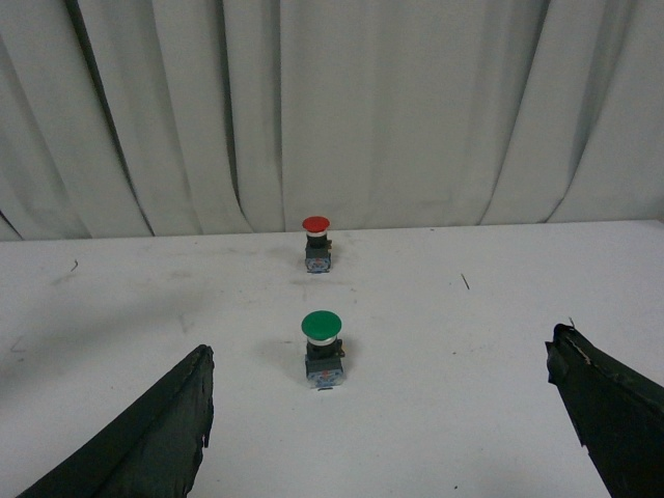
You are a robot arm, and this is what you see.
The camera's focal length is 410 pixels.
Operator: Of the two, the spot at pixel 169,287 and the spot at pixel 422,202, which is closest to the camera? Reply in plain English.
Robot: The spot at pixel 169,287 is nearer the lens.
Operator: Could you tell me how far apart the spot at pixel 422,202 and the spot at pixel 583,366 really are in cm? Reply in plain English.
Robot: Roughly 59.7 centimeters.
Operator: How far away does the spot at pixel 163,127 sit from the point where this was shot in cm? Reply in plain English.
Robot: Around 58.9 centimeters.
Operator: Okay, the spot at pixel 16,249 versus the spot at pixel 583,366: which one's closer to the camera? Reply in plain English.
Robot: The spot at pixel 583,366.
